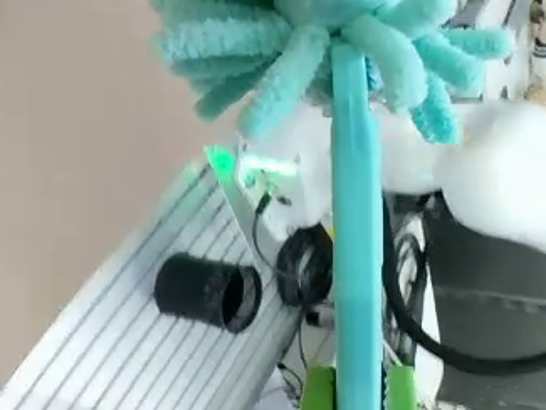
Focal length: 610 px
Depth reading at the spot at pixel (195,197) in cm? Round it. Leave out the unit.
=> 75
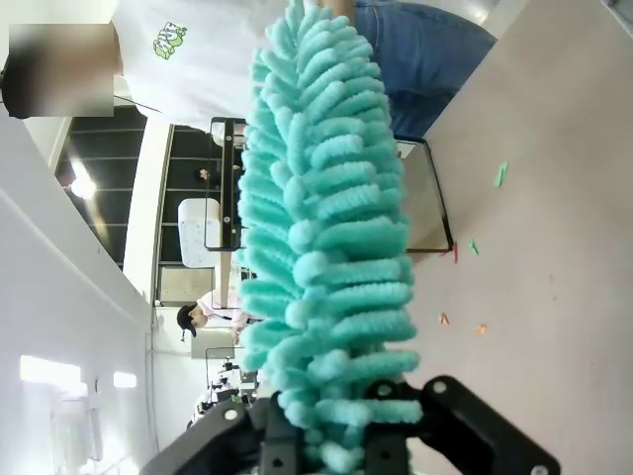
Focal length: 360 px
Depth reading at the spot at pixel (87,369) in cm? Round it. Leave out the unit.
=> 288
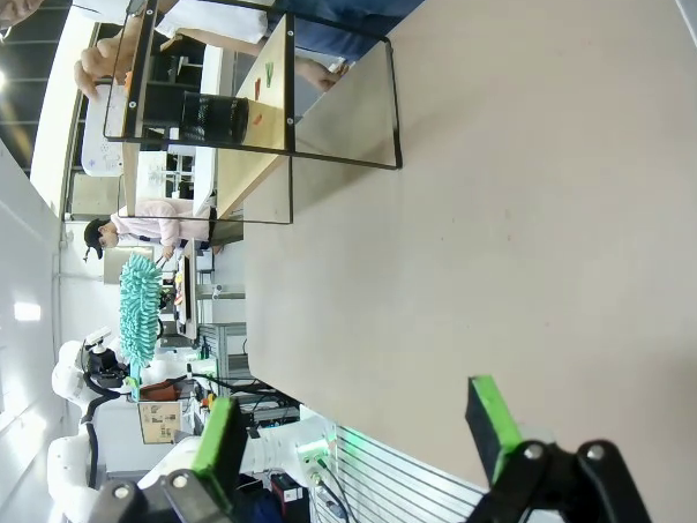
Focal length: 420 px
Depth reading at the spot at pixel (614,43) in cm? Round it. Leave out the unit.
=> 26
